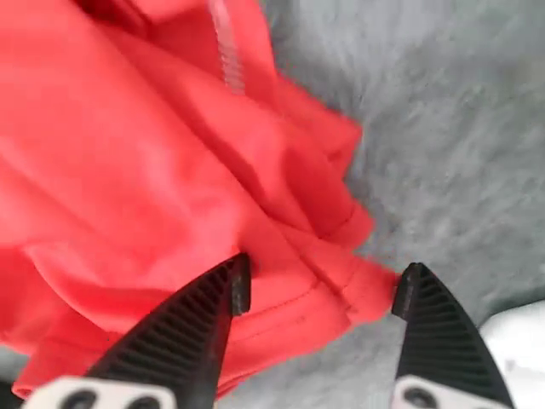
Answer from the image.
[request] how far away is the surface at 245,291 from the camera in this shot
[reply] Maybe 0.123 metres.
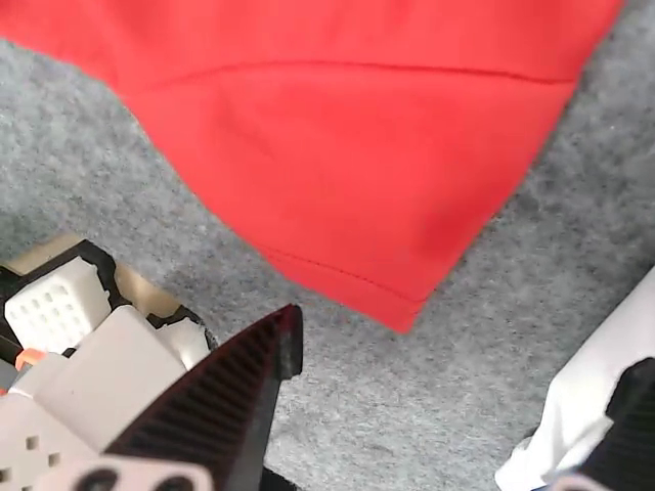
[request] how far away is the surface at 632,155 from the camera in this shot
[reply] Maybe 0.130 metres.
